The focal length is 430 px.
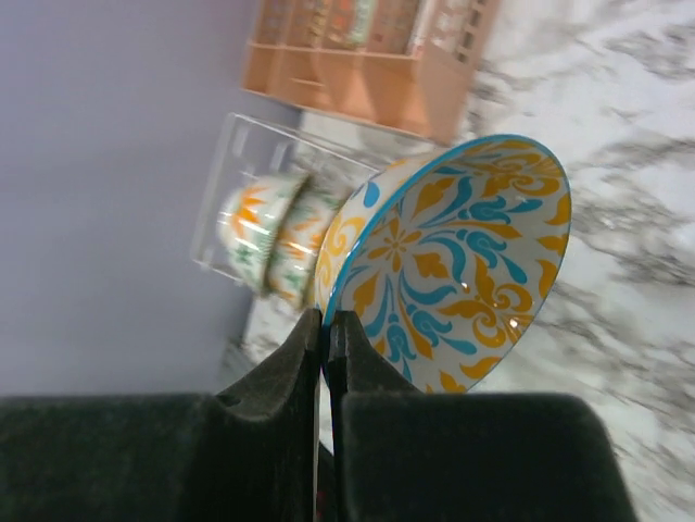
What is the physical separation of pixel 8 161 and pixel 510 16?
56.8 cm

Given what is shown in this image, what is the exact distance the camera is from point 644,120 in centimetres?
33.4

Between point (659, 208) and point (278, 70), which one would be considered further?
point (278, 70)

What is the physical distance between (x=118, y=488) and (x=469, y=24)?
47.8 cm

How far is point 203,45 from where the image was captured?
0.569 meters

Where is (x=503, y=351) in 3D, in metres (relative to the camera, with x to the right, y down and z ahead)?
(0.070, 0.040, 0.193)

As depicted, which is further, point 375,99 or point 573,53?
point 375,99

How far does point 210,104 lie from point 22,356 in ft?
1.398

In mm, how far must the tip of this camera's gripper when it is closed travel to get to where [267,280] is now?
199

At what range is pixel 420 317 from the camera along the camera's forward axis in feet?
0.632

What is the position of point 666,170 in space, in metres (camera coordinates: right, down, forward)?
(0.242, -0.071, 0.323)

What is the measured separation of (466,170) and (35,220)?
0.558m

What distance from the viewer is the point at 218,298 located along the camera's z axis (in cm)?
73.0

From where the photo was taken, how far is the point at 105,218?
571mm

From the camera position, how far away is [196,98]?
0.587 m

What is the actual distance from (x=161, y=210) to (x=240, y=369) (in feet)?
0.994

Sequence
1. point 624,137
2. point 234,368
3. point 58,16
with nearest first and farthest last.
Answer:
point 624,137 < point 58,16 < point 234,368

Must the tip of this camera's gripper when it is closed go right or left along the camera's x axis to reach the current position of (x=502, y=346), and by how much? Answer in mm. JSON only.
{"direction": "right", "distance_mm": 76}

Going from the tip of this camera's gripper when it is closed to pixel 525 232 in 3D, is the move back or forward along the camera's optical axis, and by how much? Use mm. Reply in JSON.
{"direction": "forward", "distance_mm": 36}

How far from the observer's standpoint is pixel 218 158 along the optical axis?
64.0 cm

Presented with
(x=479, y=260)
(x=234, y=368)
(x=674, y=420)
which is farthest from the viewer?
(x=234, y=368)

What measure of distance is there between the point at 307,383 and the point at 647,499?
371mm

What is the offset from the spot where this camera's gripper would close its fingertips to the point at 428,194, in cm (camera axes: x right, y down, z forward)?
(3.9, -4.6, 2.5)

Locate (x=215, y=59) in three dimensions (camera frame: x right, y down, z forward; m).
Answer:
(-0.185, -0.280, 0.585)

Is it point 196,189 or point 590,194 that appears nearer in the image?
point 590,194

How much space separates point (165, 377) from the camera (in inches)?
28.42

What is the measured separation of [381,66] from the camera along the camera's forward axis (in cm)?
46.0
